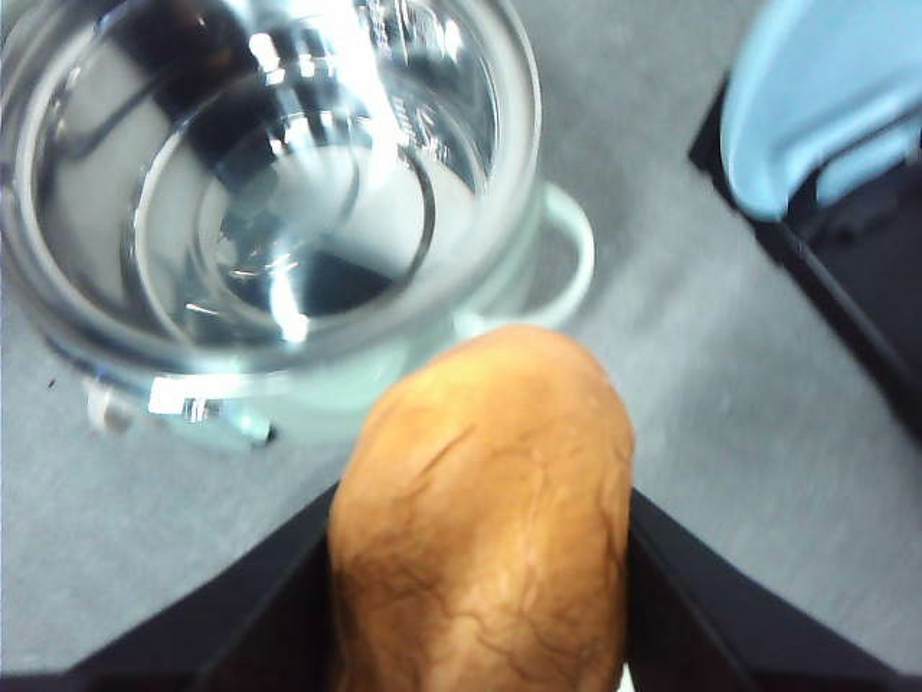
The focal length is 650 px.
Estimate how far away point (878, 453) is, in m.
0.35
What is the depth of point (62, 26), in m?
0.30
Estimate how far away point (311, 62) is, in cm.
36.3
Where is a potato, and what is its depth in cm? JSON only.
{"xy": [479, 518], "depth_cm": 9.0}
